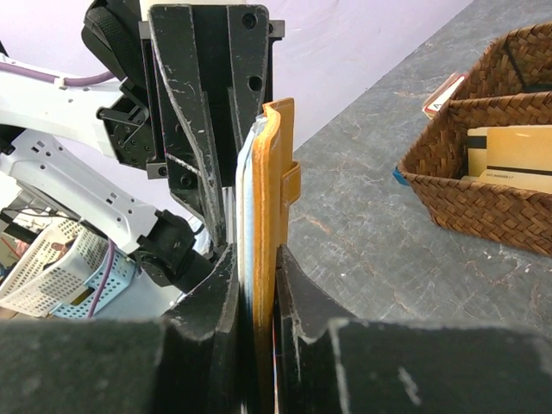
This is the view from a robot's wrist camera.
(1) What's the z-distance of the spot at column 66, row 109 from the camera?
Solution: 33.7 cm
(2) Please report the distance between the lens and the spot at column 205, row 64.
Solution: 19.1 cm
(3) checking depth order, the spot at column 204, row 129 or the spot at column 435, row 310 nearer the camera?
Solution: The spot at column 204, row 129
(4) The spot at column 411, row 185 and the spot at column 109, row 235: which of them is farther from the lens?
Solution: The spot at column 109, row 235
(5) How far does the camera sit from the spot at column 448, row 314?
Solution: 31.2 cm
(6) What distance separates the spot at column 205, row 64 from the spot at column 435, row 310?
Solution: 27.0 cm
